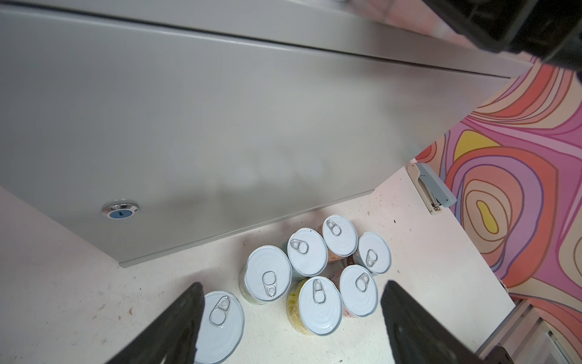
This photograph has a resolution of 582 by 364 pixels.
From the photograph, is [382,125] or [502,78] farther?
[502,78]

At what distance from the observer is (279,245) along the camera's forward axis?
0.398 m

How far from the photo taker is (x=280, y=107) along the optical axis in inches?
6.14

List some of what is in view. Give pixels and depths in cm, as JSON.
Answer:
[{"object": "table", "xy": [62, 283], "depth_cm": 27.4}]

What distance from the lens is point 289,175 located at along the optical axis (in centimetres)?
26.4

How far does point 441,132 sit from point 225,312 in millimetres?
434

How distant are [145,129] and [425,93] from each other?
26.4 cm

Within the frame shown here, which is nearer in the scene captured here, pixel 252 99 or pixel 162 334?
pixel 162 334

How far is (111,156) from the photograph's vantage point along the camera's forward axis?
135 millimetres

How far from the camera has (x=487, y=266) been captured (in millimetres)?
562

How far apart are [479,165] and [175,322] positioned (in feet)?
2.629

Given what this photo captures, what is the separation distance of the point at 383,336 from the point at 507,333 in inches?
13.79

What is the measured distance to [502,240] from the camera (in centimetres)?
57.8

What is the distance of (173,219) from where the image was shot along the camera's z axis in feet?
0.790

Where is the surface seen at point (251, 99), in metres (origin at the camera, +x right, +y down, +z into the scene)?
(-0.029, -0.051, 0.140)

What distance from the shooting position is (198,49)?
0.101 metres

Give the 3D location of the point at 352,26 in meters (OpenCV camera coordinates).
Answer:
(0.036, -0.086, 0.123)

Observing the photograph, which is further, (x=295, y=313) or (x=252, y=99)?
(x=295, y=313)
